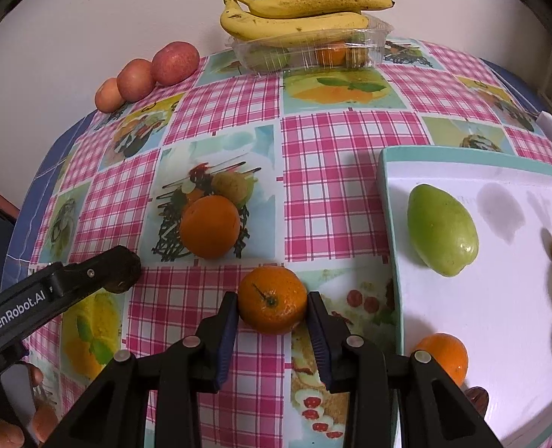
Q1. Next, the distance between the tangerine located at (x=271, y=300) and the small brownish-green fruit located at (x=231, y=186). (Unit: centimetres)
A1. 8.1 centimetres

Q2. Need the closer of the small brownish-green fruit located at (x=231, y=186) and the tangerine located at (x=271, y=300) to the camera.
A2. the tangerine

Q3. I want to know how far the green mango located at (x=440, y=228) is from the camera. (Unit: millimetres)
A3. 94 millimetres

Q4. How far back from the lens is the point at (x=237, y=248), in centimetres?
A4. 15.1 centimetres

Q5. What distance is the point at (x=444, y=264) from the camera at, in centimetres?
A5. 9.5 centimetres

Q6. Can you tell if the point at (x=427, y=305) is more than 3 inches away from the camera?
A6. yep

